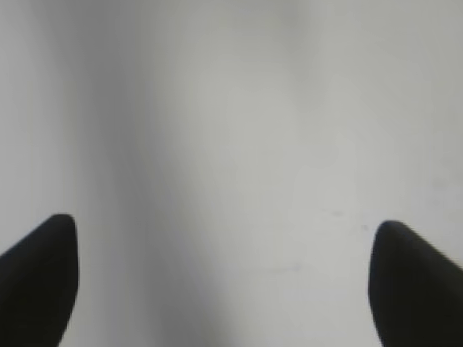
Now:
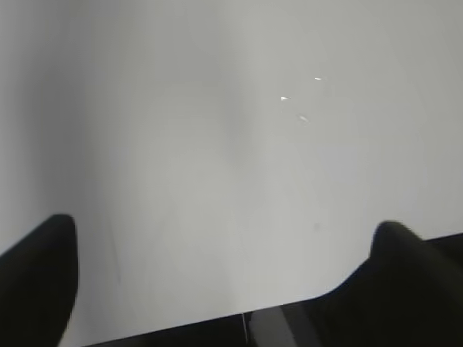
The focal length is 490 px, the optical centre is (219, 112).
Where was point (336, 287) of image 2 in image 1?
out of view
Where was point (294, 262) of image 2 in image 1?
out of view
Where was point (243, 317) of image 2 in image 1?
out of view
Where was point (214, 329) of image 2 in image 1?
out of view
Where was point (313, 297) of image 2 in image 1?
out of view
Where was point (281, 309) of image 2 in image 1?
out of view
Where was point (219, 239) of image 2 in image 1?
out of view
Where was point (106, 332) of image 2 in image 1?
out of view
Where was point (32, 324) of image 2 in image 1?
on the gripper
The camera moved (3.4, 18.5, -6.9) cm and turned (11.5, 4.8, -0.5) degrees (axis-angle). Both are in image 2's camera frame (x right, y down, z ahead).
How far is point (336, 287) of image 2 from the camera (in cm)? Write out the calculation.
In image 1: out of view, so can't triangulate
Estimated depth ≈ 34.5 cm
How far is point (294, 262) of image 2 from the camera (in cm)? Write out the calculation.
In image 1: out of view, so can't triangulate
Estimated depth ≈ 34.6 cm
